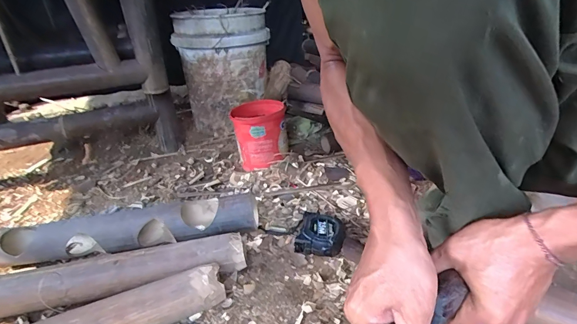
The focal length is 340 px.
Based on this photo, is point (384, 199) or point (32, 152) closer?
point (384, 199)

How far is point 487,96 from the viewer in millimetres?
191

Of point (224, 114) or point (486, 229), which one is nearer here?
point (486, 229)

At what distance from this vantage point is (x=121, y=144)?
3.639 feet

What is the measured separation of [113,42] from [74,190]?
399 mm

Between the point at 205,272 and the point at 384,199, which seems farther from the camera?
the point at 205,272

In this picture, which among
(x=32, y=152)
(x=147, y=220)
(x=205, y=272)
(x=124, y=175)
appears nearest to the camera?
(x=205, y=272)

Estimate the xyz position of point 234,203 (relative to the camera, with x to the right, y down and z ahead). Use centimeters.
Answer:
(-9.5, 7.3, 59.5)

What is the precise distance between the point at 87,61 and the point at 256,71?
464mm

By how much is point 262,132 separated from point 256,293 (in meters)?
0.41

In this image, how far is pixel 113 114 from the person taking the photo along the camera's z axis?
936 mm

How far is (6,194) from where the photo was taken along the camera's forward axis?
0.84 m

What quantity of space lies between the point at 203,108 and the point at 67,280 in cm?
69.2

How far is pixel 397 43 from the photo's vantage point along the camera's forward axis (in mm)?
169

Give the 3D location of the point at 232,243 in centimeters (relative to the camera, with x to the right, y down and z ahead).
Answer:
(-8.6, 12.7, 52.7)

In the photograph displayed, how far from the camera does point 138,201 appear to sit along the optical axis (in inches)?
31.29

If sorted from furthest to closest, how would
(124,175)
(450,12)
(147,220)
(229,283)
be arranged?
1. (124,175)
2. (147,220)
3. (229,283)
4. (450,12)

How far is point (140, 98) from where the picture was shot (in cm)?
140.2

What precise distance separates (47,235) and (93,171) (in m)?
0.39

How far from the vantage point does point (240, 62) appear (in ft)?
3.32

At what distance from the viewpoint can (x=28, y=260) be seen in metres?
0.61

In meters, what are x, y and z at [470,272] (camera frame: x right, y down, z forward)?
(0.149, 0.090, 0.276)

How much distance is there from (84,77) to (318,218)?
67.4cm
